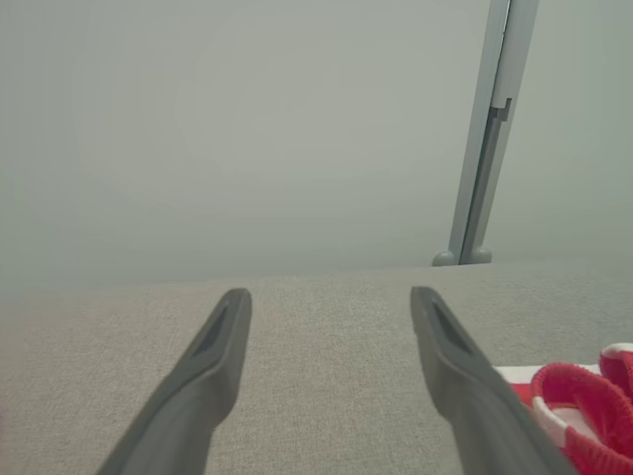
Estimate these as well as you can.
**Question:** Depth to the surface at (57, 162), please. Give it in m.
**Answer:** 0.561 meters.

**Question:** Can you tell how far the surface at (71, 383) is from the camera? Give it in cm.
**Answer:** 26.5 centimeters.

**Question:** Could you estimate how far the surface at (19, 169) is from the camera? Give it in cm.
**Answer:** 55.8 centimeters.

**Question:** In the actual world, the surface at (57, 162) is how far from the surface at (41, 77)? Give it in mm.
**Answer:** 110 millimeters.

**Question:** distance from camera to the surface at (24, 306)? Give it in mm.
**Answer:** 373 millimeters.

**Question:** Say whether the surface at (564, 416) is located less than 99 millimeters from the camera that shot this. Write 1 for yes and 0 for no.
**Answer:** 0

